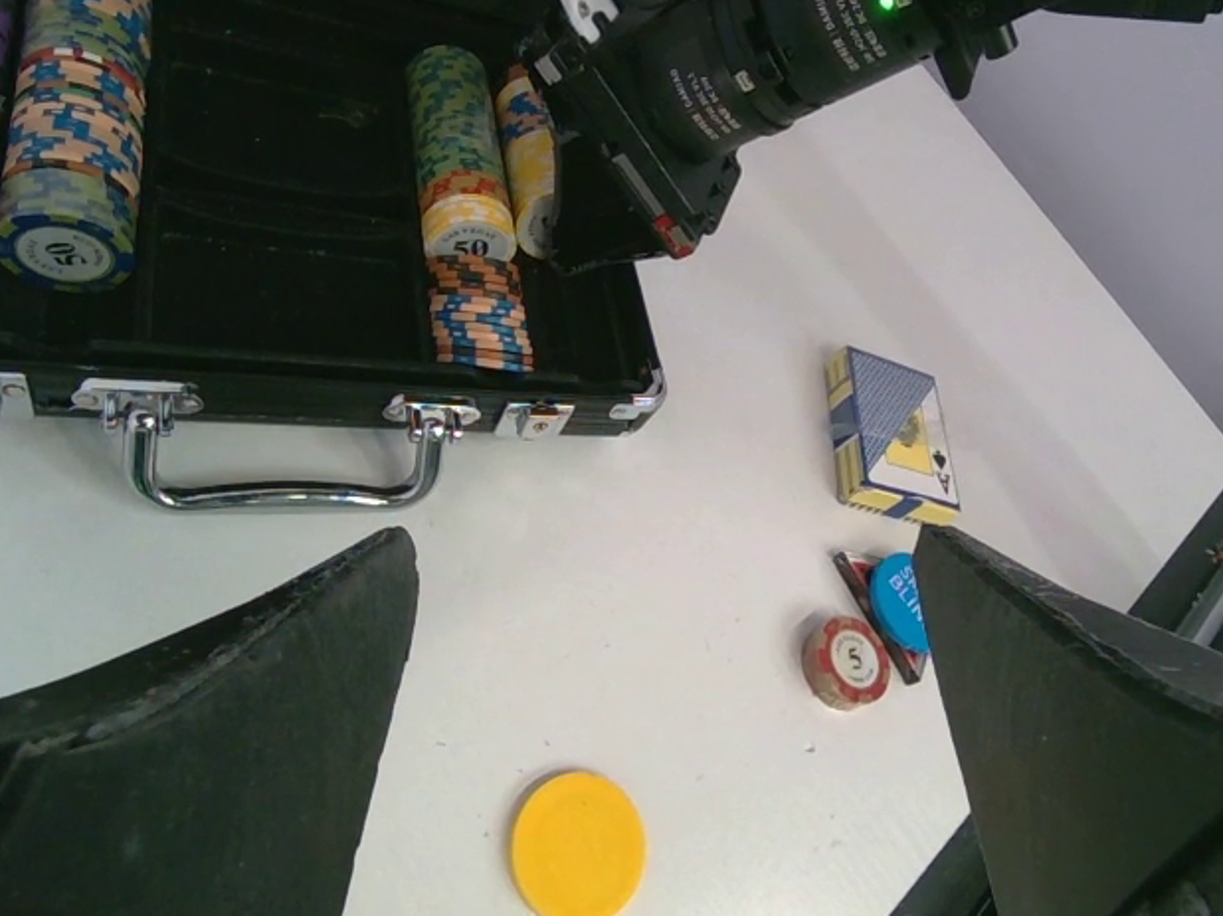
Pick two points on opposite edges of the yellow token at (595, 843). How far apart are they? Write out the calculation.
Physical size ~ 4.8 cm
Edges: (513, 843), (644, 843)
Apparent size = 644 - 513 = 131 px
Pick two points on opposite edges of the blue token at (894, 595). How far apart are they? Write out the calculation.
Physical size ~ 4.3 cm
Edges: (887, 559), (905, 648)
Apparent size = sqrt((905 - 887)**2 + (648 - 559)**2) = 91 px
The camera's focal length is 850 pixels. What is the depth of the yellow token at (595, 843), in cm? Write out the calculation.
Depth = focal length * physical size / apparent size = 850 * 4.8 / 131 = 31.1 cm
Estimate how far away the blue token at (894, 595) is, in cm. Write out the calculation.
Depth = focal length * physical size / apparent size = 850 * 4.3 / 91 = 40.2 cm
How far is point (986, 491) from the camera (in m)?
0.505
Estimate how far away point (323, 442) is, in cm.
32.8
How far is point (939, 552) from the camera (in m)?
0.137
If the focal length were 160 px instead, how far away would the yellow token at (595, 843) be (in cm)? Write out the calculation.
Depth = focal length * physical size / apparent size = 160 * 4.8 / 131 = 5.9 cm
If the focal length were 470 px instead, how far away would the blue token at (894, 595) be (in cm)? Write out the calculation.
Depth = focal length * physical size / apparent size = 470 * 4.3 / 91 = 22.2 cm
